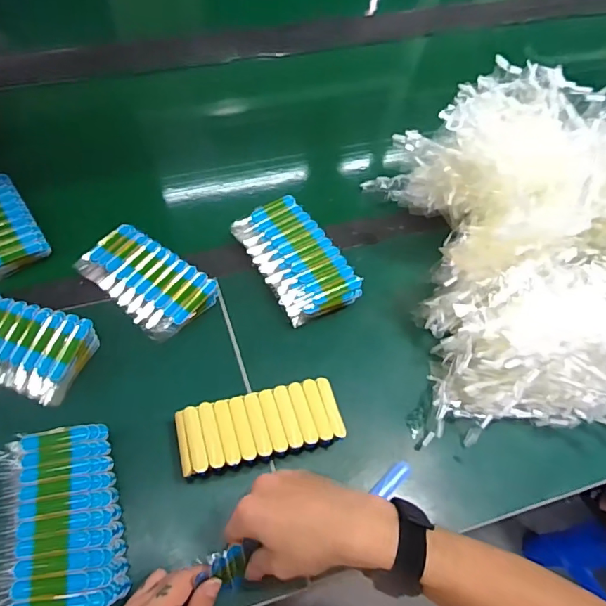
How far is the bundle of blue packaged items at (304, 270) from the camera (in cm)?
58.9
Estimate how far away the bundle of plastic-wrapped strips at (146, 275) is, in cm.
56.7
